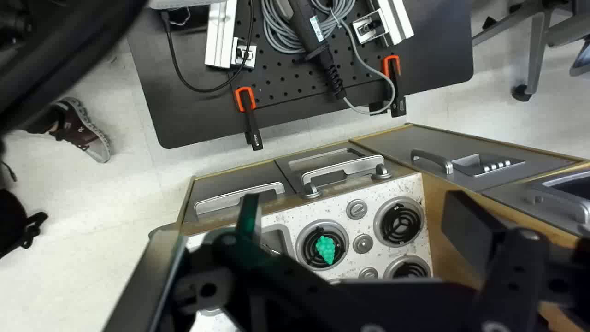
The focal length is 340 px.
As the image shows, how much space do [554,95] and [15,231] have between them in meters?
2.233

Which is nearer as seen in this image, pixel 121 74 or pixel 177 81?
pixel 177 81

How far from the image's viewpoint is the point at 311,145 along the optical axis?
1.339 m

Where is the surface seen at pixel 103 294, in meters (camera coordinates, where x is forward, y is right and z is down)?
(1.376, -0.776, 0.524)

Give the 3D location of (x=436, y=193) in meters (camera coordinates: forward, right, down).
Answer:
(0.811, 0.341, 0.067)

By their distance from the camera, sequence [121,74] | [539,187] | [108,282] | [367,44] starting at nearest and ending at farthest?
[539,187]
[367,44]
[121,74]
[108,282]

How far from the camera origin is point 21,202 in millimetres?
1218

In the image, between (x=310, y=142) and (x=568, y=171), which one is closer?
(x=568, y=171)

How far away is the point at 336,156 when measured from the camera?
3.731ft

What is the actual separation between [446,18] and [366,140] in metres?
0.548

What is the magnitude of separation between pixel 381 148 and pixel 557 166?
1.605 ft

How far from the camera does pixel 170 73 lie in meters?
0.710

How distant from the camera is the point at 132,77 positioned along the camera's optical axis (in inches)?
46.23

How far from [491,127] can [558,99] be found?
1.134ft

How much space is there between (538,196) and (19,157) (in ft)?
4.941

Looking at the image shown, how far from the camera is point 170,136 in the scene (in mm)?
741

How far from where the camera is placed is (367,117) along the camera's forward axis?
1360 mm

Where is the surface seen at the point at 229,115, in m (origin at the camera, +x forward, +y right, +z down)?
(0.752, -0.144, -0.112)

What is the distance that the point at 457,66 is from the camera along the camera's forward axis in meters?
0.836

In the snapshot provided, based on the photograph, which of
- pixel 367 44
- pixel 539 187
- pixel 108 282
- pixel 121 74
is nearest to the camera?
pixel 539 187

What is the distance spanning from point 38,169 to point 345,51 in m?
1.140

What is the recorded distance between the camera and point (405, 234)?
867 mm

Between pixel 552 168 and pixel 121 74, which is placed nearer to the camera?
pixel 552 168
